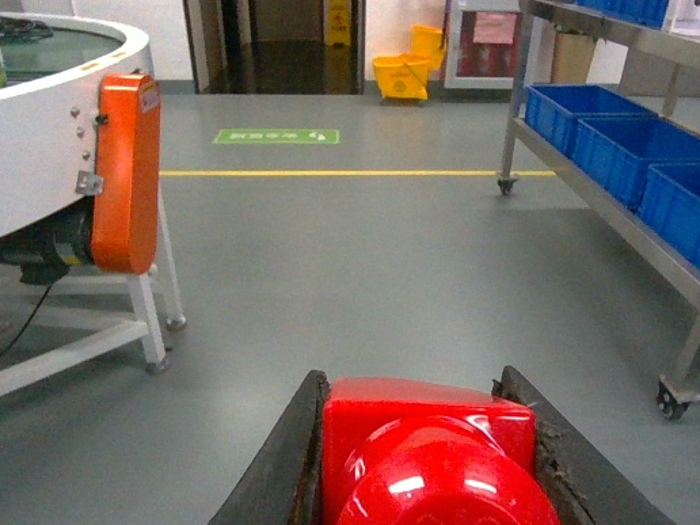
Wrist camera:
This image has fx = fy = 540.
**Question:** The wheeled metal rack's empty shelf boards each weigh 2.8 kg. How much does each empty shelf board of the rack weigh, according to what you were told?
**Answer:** 2.8 kg

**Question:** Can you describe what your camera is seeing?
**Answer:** I see an indoor work area with a grey floor, a round white machine on the left, a metal rack of blue bins on the right, and a shiny red object close to me at the bottom.

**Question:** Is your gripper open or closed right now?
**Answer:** Partly open, around something red.

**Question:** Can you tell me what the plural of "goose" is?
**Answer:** The plural of "goose" is "geese".

**Question:** What's the distance from my viewpoint to the spot at column 495, row 399? Reply in plain English.
**Answer:** The spot at column 495, row 399 lies at roughly 0.085 m from the camera.

**Question:** distance from camera to the spot at column 132, row 175? Reply in plain English.
**Answer:** Relative to the camera, the spot at column 132, row 175 sits at a depth of 1.190 m.

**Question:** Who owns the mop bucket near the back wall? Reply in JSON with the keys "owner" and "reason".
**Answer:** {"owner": null, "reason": "The photo doesn't show who owns it."}

